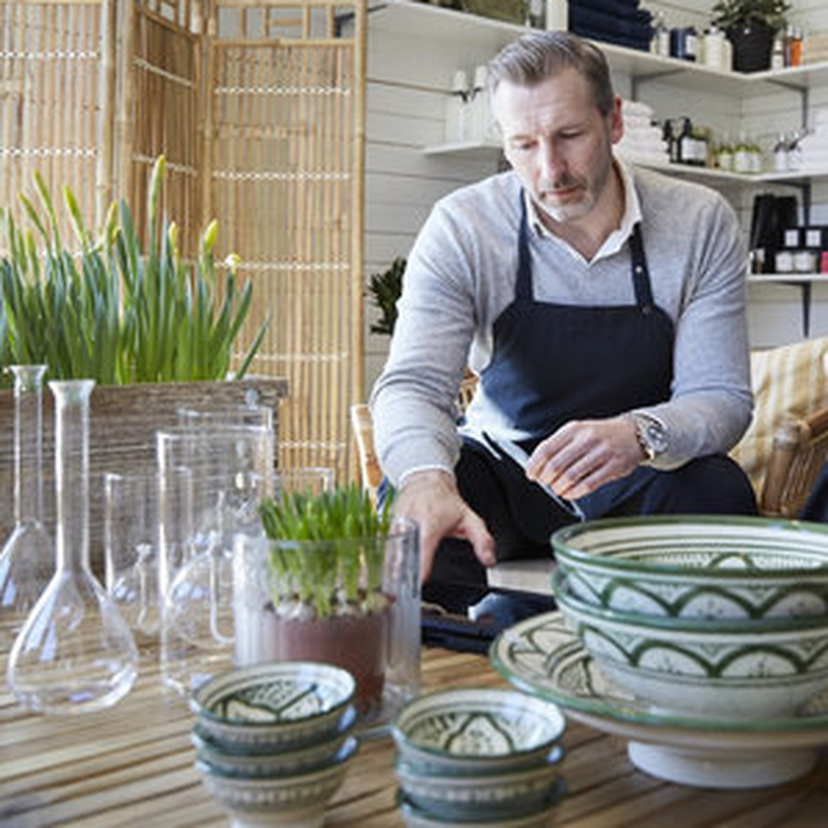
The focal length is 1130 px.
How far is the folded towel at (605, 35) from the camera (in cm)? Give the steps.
Edges: (569, 25), (651, 40)
Actual size ≈ 33.6 cm
Size in pixels = √((651 − 569)² + (40 − 25)²) = 83 px
Distance = focal length × actual size / size in pixels = 1130 × 33.6 / 83 = 457.4 cm
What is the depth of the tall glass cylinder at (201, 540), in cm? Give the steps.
Edges: (186, 426), (189, 693)
Actual size ≈ 22.4 cm
Size in pixels = √((189 − 186)² + (693 − 426)²) = 267 px
Distance = focal length × actual size / size in pixels = 1130 × 22.4 / 267 = 94.8 cm
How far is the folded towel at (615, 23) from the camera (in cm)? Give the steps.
Edges: (568, 18), (653, 31)
Actual size ≈ 34.0 cm
Size in pixels = √((653 − 568)² + (31 − 18)²) = 86 px
Distance = focal length × actual size / size in pixels = 1130 × 34.0 / 86 = 446.7 cm
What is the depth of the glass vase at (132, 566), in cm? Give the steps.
Edges: (131, 472), (134, 633)
Actual size ≈ 14.2 cm
Size in pixels = √((134 − 131)² + (633 − 472)²) = 161 px
Distance = focal length × actual size / size in pixels = 1130 × 14.2 / 161 = 99.7 cm
